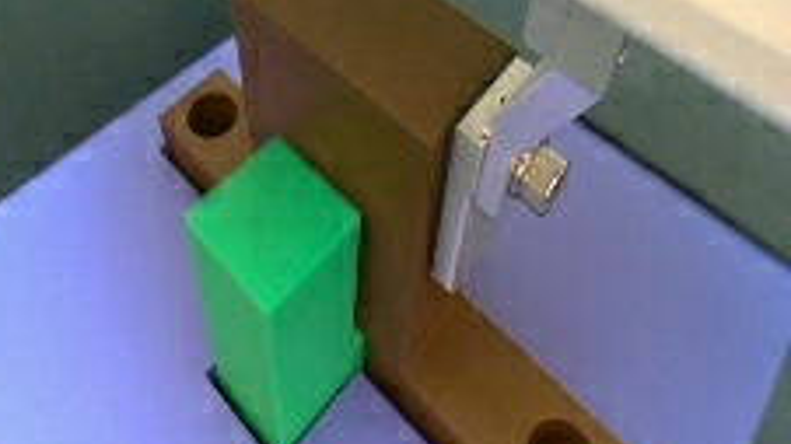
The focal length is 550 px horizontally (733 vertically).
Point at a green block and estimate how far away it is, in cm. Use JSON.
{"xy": [274, 246], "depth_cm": 12.6}
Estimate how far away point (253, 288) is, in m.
0.121
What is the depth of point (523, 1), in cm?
32.1
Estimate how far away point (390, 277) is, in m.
0.140
